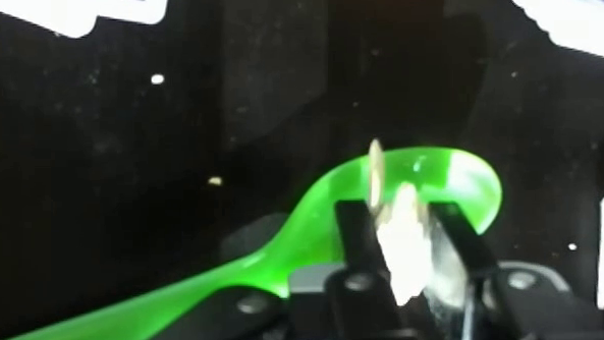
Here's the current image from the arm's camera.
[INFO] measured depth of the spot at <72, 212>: 6.9 inches.
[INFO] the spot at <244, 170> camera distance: 7.1 inches.
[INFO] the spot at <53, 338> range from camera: 6.7 inches.
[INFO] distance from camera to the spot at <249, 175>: 7.1 inches.
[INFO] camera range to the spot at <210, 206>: 7.1 inches.
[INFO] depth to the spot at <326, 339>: 4.7 inches.
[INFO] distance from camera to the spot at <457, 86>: 7.3 inches.
